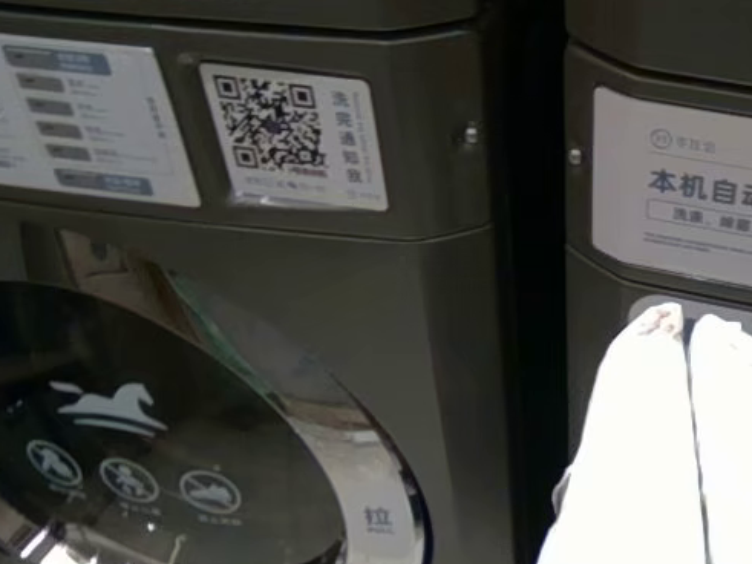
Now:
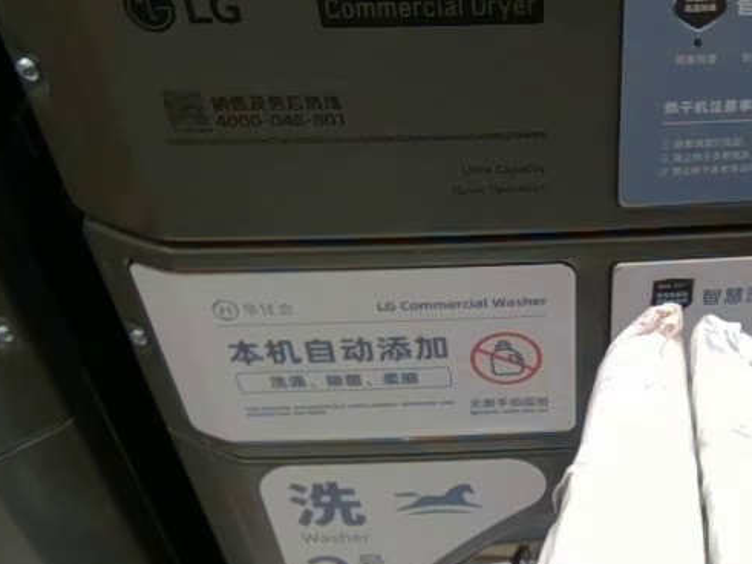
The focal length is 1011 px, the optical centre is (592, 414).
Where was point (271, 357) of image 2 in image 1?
[682, 190]
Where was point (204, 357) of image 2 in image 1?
[627, 180]
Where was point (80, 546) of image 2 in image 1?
[463, 337]
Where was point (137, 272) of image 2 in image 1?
[599, 94]
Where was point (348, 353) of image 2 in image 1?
[747, 198]
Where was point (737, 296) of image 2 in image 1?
out of view
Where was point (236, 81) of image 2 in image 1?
out of view
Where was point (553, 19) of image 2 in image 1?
out of view
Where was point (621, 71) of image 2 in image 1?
out of view
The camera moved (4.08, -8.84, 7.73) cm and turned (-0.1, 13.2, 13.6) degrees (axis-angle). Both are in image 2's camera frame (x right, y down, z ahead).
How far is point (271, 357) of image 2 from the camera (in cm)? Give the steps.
In image 1: (682, 190)
Lens distortion: small
Without the rotation = (682, 190) rotated by (0.1, -13.2, -13.6) degrees = (394, 198)
Shift in y = 198 − 357 = -159 px
Pixels from centre = 198 − 414 = -216 px
Depth = (focal length × move down − pixels from centre × move ahead) / shift = (1011 × (-8.84) − (-216) × 7.73) / (-159) = (-8937.24 − (-1669.68)) / (-159) = -7267.56 / (-159) = 45.7 cm
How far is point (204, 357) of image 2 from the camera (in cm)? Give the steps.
In image 1: (627, 180)
Lens distortion: small
Without the rotation = (627, 180) rotated by (0.1, -13.2, -13.6) degrees = (335, 199)
Shift in y = 199 − 357 = -158 px
Pixels from centre = 199 − 414 = -215 px
Depth = (focal length × move down − pixels from centre × move ahead) / shift = (1011 × (-8.84) − (-215) × 7.73) / (-158) = (-8937.24 − (-1661.95)) / (-158) = -7275.29 / (-158) = 46.0 cm
